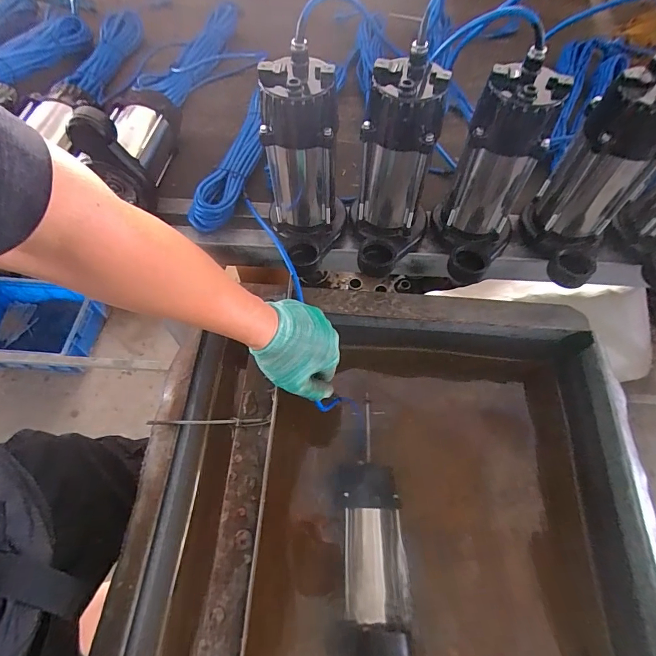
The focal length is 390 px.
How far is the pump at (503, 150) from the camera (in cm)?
51.6
